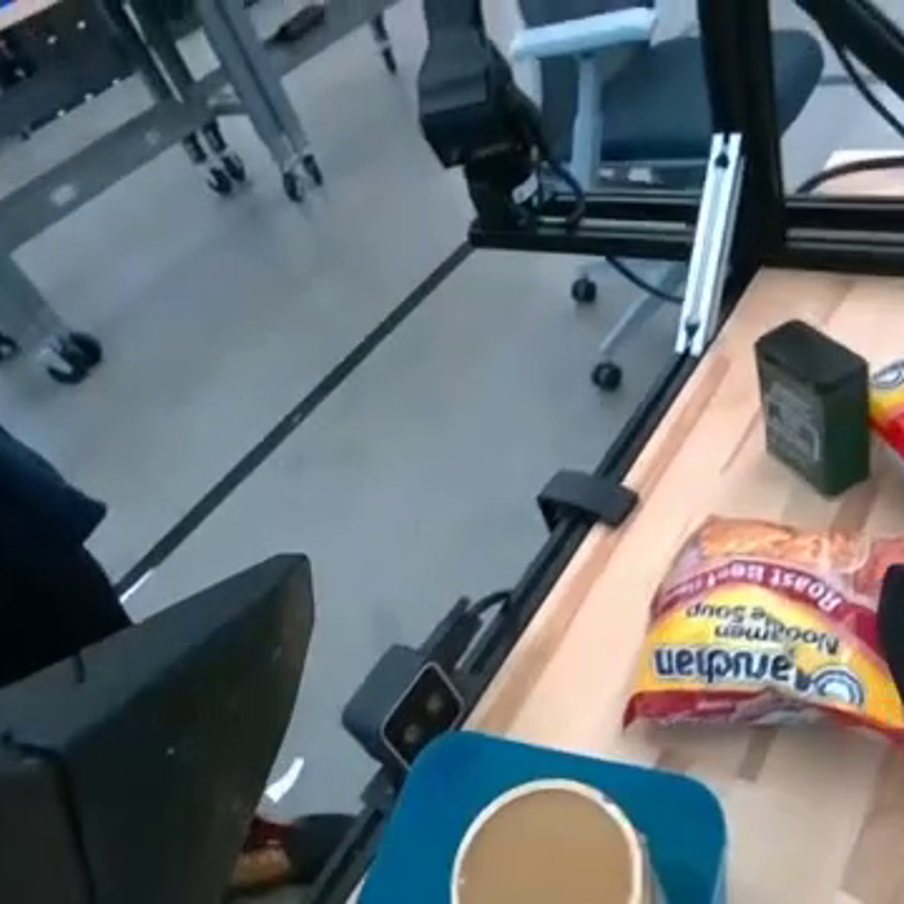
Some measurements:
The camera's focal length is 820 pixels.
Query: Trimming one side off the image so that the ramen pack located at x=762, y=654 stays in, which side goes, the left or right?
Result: left
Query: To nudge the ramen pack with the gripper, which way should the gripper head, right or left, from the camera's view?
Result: right
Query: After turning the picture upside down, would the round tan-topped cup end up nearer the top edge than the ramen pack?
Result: yes
